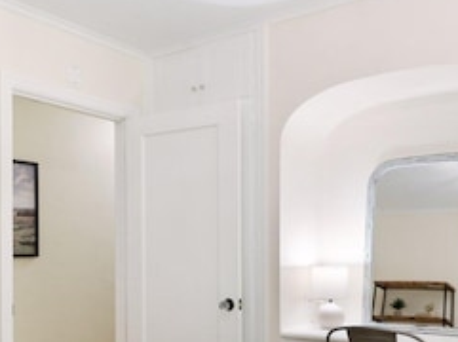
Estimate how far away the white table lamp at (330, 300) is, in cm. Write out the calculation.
Opposite edges: (329, 264), (329, 327)
Real size ~ 38.9 cm
Apparent size = 327 - 264 = 63 px
Focal length ~ 590 px
Depth = focal length * real size / apparent size = 590 * 38.9 / 63 = 364.3 cm
